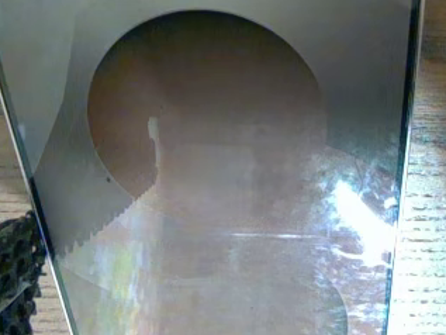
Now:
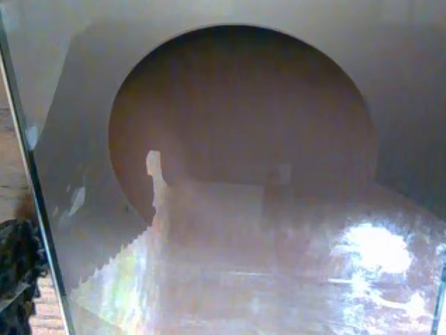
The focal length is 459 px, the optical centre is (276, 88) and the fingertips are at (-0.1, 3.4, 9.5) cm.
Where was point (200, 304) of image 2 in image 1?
[182, 264]
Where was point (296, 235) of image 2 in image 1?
[261, 196]
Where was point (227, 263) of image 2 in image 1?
[202, 227]
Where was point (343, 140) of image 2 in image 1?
[300, 110]
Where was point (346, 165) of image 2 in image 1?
[300, 131]
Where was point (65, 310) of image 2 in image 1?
[58, 278]
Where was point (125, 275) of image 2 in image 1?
[115, 241]
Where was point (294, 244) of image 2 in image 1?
[261, 204]
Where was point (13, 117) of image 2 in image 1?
[2, 103]
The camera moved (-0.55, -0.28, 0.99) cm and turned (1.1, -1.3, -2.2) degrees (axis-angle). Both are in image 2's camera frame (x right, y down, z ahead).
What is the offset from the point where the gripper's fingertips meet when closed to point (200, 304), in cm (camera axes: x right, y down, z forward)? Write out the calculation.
In image 1: (182, 264)
Lens distortion: small
With the camera's turn undone = (182, 264) rotated by (-1.1, 1.3, 2.2) degrees = (185, 270)
Disparity in y = 270 - 304 = -34 px
Pixels from centre = 270 - 88 = 182 px
Depth = (focal length · move down - pixels from centre · move ahead) / disparity = (459 · (-0.28) - 182 · 0.99) / (-34) = (-128.52 - 180.18) / (-34) = -308.7 / (-34) = 9.1 cm
Right of the camera = (x - centre x) · depth / focal length = (200 - 276) · 9.1 / 459 = -1.5 cm
Down from the camera = (y - centre y) · depth / focal length = (304 - 88) · 9.1 / 459 = 4.3 cm
Offset = (right, down, depth) - fingertips = (-1.5, 4.3, 9.1) - (-0.1, 3.4, 9.5) = (-1.4, 0.9, -0.4) cm
Is that point where the fingertips would close? yes
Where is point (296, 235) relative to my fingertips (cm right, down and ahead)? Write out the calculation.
In image 1: (261, 196)
Lens distortion: small
With the camera's turn undone = (261, 196) rotated by (-1.1, 1.3, 2.2) degrees = (267, 205)
Disparity in y = 205 - 235 = -30 px
Pixels from centre = 205 - 88 = 117 px
Depth = (focal length · move down - pixels from centre · move ahead) / disparity = (459 · (-0.28) - 117 · 0.99) / (-30) = (-128.52 - 115.83) / (-30) = -244.35 / (-30) = 8.1 cm
Right of the camera = (x - centre x) · depth / focal length = (296 - 276) · 8.1 / 459 = 0.4 cm
Down from the camera = (y - centre y) · depth / focal length = (235 - 88) · 8.1 / 459 = 2.6 cm
Offset = (right, down, depth) - fingertips = (0.4, 2.6, 8.1) - (-0.1, 3.4, 9.5) = (0.5, -0.8, -1.4) cm
Is that point where the fingertips would close? maybe
